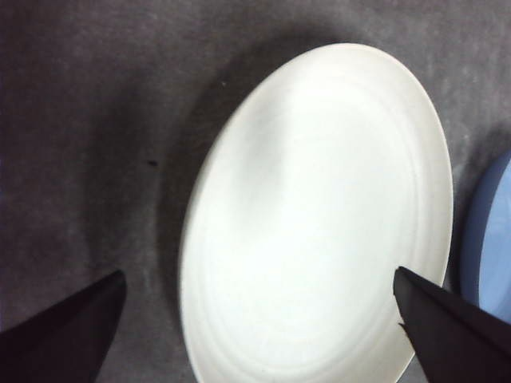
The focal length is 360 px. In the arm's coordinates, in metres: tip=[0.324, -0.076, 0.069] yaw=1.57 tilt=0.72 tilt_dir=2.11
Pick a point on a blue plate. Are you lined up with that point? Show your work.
Blue plate: pixel (491, 240)
Where the gripper would land if lowered straight down: (205, 259)
Gap right in the image ≈ 0.309 m
Gap up in the image ≈ -0.022 m, after correcting for the viewing angle (in raw pixels, the point is above the landing spot)
Image right, in the arm's axes = (cos(yaw), sin(yaw)) = (cos(1.57), sin(1.57)) = (0.001, 1.000)
Image up, in the arm's axes = (-sin(yaw), cos(yaw)) = (-1.000, 0.001)
Move = gap right · image right + gap up · image up = 0.309 · (0.001, 1.000) + (-0.022) · (-1.000, 0.001) = (0.022, 0.309) m
New position = tip + move = (0.324, -0.076) + (0.022, 0.309) = (0.346, 0.233) m
Distance to move = √(0.022² + 0.309²) = 0.310 m
Lined up (within 0.02 m)? 0.310 ≥ 0.02, so no
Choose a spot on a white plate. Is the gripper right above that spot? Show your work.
White plate: pixel (319, 224)
Where the gripper would land if lowered straight down: (205, 259)
Gap right in the image ≈ 0.075 m
Gap up in the image ≈ 0.010 m
Image right, in the arm's axes = (cos(yaw), sin(yaw)) = (cos(1.57), sin(1.57)) = (0.001, 1.000)
Image up, in the arm's axes = (-sin(yaw), cos(yaw)) = (-1.000, 0.001)
Move = gap right · image right + gap up · image up = 0.075 · (0.001, 1.000) + 0.010 · (-1.000, 0.001) = (-0.010, 0.075) m
New position = tip + move = (0.324, -0.076) + (-0.010, 0.075) = (0.314, -0.001) m
Distance to move = √((-0.010)² + 0.075²) = 0.076 m
Lined up (within 0.02 m)? 0.076 ≥ 0.02, so no
